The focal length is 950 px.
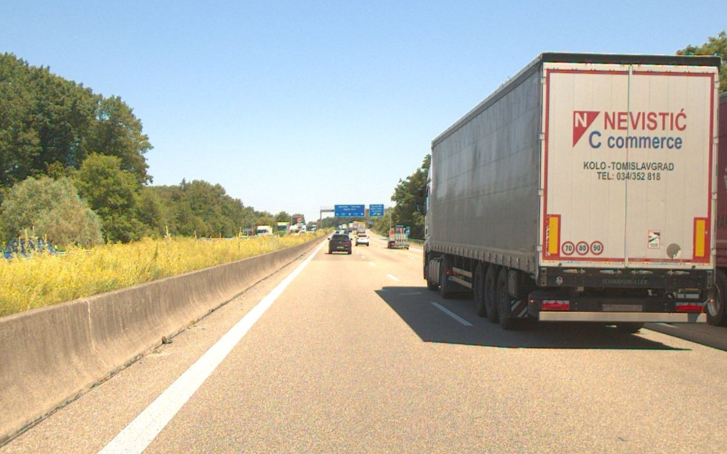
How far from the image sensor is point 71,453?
6949 mm

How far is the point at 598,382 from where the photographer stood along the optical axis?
1054cm

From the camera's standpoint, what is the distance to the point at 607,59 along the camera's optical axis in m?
12.2

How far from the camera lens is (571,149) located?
1216 cm

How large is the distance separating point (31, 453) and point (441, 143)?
1916 centimetres

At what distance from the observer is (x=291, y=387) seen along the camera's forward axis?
10164 millimetres

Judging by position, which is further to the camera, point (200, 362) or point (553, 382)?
point (200, 362)

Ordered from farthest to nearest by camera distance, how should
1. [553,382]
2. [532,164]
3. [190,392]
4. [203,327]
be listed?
[203,327] → [532,164] → [553,382] → [190,392]

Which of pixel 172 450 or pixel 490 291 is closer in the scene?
pixel 172 450

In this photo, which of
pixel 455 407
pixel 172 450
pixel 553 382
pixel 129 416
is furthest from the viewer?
pixel 553 382

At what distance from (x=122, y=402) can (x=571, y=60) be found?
6913mm

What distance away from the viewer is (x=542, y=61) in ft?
44.0

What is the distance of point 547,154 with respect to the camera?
12544mm

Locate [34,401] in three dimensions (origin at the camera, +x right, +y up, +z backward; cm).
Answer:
(-270, -136, -773)

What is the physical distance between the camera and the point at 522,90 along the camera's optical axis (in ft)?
48.8

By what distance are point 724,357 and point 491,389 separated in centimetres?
476

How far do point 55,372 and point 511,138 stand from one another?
927 cm

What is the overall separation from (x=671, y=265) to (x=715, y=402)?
3.06 metres

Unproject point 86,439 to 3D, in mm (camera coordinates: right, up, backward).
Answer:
(-2154, -1576, -7321)

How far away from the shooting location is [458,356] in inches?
512

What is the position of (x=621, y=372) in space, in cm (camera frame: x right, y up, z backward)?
(311, -168, -1146)

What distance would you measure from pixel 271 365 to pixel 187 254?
12661 mm

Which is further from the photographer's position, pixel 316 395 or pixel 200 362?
pixel 200 362
